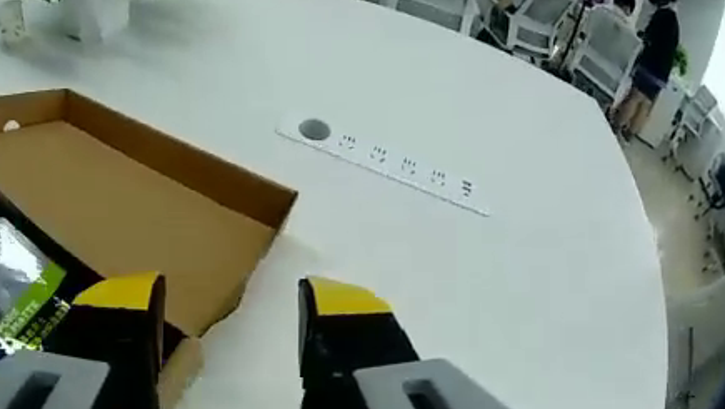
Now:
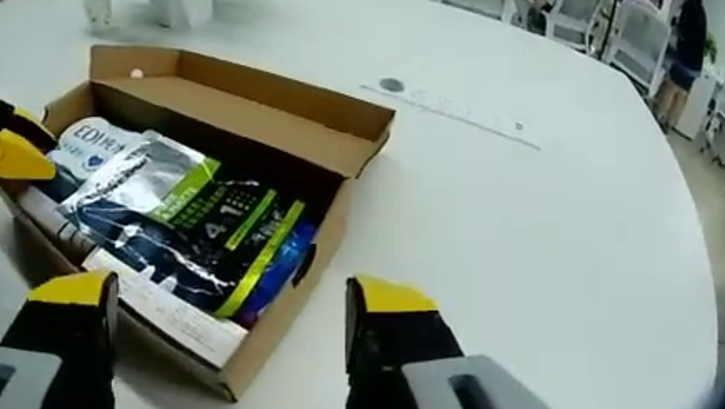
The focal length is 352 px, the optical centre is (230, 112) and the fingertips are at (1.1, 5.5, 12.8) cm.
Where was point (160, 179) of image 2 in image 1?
[6, 286]
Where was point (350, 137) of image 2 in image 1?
[246, 221]
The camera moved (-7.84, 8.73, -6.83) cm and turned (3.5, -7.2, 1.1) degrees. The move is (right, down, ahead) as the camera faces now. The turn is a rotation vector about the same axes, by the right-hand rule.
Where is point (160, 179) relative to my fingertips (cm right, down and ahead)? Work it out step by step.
Match in image 1: (6, 286)
Lens distortion: too large to triangulate
Depth by eye ~ 27.0 cm
Right of the camera = (x - centre x) * depth / focal length = (160 - 230) * 27.0 / 352 = -5.4 cm
Down from the camera = (y - centre y) * depth / focal length = (179 - 112) * 27.0 / 352 = 5.1 cm
From the fingertips = (right, down, depth) - fingertips = (-5.4, 5.1, 27.0) - (1.1, 5.5, 12.8) = (-6.5, -0.4, 14.2) cm
Would the fingertips close on that exact spot? no
